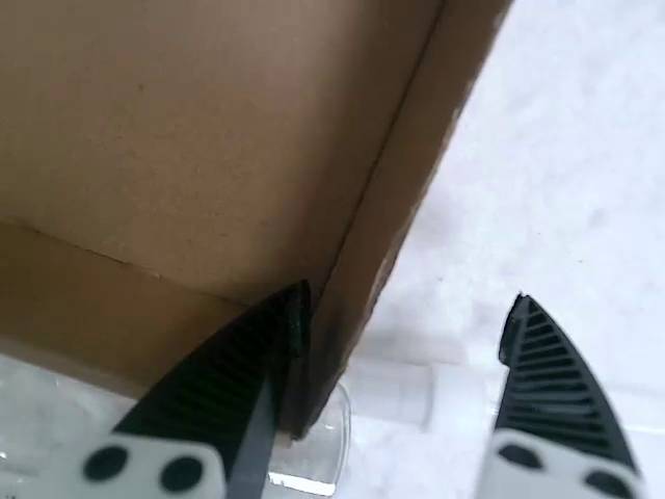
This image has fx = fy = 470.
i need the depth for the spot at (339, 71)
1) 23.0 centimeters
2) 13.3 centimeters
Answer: 2)
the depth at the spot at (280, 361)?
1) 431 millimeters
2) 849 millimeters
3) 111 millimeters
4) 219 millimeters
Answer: 3)
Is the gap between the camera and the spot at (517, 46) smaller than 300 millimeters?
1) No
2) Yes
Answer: 2)
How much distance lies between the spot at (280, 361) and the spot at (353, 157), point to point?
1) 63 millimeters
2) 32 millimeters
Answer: 1)
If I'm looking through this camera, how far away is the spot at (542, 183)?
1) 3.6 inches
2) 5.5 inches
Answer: 2)
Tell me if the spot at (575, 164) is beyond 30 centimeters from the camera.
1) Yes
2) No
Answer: 2)
